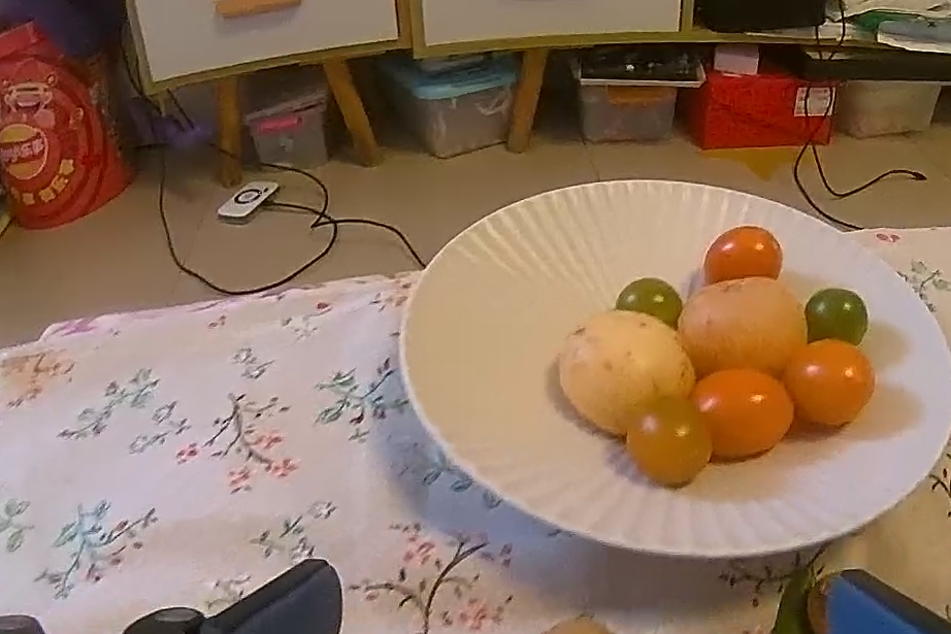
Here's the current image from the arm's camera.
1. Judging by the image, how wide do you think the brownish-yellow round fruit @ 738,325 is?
~50 millimetres
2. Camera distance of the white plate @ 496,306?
~311 millimetres
